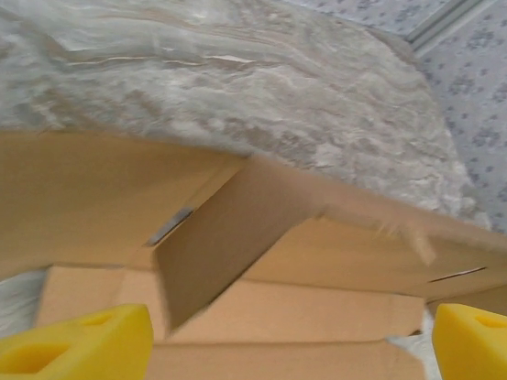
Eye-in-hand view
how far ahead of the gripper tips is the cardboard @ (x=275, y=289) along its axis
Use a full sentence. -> Projected onto the approach axis, the distance from the fingertips to the cardboard @ (x=275, y=289) comes to 17.4 centimeters.
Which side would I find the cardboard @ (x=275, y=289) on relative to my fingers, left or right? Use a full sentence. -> Relative to the gripper, the cardboard @ (x=275, y=289) is on the left.
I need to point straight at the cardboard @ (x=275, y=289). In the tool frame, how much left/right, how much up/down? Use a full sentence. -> Aligning the claw with the cardboard @ (x=275, y=289) in the gripper's frame takes 1.3 centimeters left and 14.1 centimeters down.
